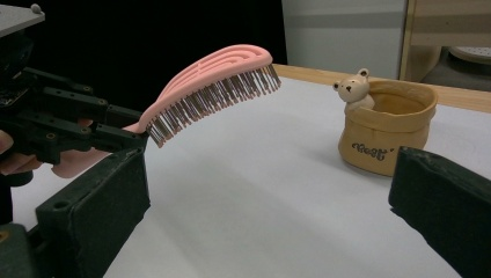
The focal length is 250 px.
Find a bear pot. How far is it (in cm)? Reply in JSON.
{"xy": [385, 127], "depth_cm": 22.7}
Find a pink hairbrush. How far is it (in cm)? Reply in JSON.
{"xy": [213, 80], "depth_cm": 17.5}
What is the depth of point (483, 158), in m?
0.252
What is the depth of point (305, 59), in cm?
171.0
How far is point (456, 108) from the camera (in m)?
0.324
